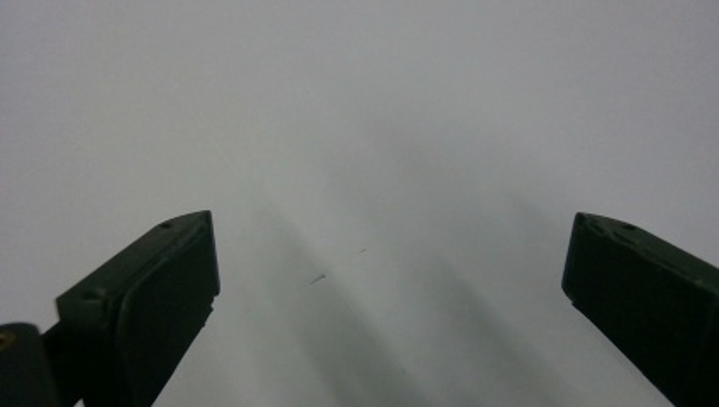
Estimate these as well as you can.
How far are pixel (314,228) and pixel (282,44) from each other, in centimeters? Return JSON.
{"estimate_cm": 9.8}

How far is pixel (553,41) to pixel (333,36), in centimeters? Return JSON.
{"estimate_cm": 10.4}

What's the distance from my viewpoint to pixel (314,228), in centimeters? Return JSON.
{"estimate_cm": 14.1}

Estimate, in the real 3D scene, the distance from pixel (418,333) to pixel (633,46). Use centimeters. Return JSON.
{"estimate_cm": 16.1}

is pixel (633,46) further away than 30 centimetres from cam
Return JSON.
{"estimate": false}

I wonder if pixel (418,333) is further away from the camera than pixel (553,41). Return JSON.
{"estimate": false}

